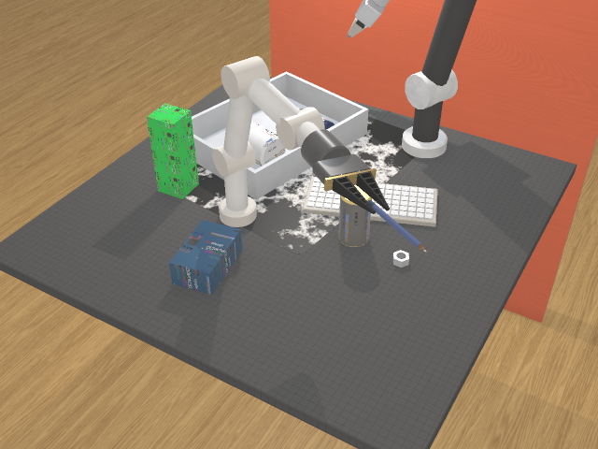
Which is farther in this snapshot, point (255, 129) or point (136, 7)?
point (136, 7)

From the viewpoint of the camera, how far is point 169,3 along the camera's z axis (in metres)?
4.450

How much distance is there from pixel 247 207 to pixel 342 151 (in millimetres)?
412

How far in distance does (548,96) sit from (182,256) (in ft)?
3.585

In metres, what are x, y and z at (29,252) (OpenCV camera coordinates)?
(-0.578, 0.059, 1.558)

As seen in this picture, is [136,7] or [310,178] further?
[136,7]

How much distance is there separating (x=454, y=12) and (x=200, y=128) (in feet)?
2.289

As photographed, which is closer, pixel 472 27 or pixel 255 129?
pixel 255 129

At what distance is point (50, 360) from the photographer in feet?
7.410

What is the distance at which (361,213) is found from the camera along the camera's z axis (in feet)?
4.937

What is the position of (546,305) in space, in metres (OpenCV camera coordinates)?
(0.790, 0.258, 2.322)

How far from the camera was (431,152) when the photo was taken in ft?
5.949

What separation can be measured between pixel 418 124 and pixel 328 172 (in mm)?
648

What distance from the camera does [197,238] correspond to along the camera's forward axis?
150.0 cm

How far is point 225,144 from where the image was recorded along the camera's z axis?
4.914ft

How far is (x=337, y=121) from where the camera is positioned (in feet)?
6.440

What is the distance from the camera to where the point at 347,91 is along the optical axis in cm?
226.6
